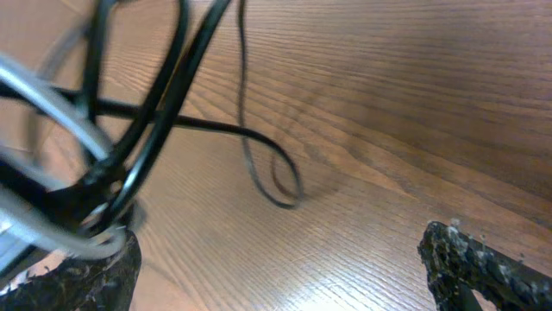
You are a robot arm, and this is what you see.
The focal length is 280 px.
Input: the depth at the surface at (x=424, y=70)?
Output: 22.9 cm.
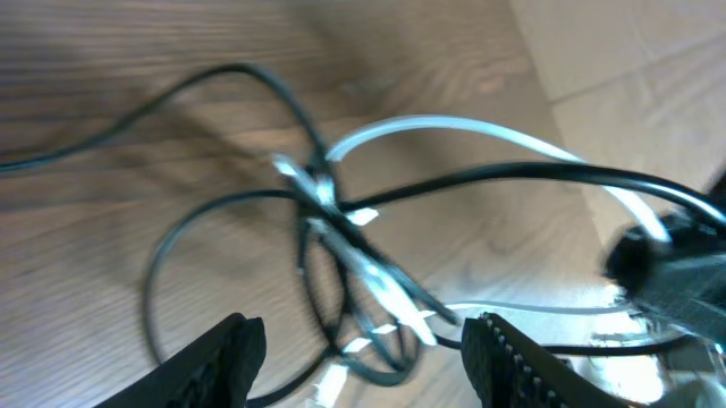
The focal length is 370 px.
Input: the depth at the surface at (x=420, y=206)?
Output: 39.6 cm.
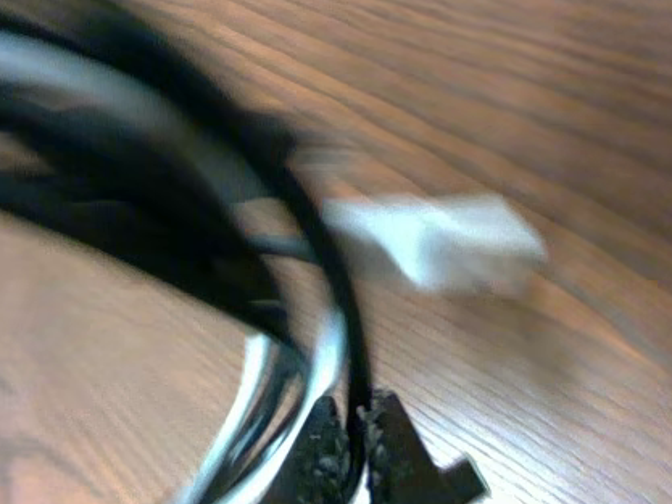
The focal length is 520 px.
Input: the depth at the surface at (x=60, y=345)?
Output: 30.2 cm.
